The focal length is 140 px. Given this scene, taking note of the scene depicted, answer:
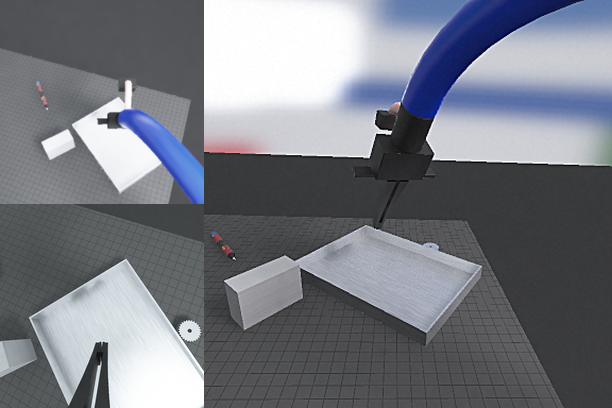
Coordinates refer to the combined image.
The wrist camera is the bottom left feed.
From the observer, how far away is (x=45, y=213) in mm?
299

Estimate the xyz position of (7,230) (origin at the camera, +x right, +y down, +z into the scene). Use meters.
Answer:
(-0.194, -0.158, 0.307)

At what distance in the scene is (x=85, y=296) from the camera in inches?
9.74

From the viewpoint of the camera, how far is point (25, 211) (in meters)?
0.308

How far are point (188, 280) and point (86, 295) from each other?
175 millimetres

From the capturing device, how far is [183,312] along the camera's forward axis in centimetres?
21.6

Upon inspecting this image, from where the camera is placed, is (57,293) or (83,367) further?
(57,293)

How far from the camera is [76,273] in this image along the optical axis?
0.262 m

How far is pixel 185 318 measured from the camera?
0.214 meters

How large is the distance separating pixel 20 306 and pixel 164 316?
250 millimetres

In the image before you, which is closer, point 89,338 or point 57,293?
point 89,338

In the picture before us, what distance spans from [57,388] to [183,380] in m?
0.194

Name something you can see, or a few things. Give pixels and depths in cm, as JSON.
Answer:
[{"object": "tray", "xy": [133, 345], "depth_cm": 21.9}, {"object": "gear", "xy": [192, 331], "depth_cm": 19.7}, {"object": "block", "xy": [1, 360], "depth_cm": 19.5}]

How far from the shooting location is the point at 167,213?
1.140 m

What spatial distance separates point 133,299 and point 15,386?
9.51 inches

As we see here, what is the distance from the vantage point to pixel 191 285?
221 millimetres

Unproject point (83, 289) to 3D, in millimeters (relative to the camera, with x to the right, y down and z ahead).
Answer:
(-30, -29, 240)
